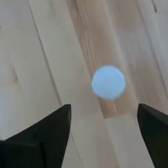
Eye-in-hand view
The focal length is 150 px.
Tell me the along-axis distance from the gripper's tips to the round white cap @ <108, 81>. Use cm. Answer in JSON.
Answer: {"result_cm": 1.6}
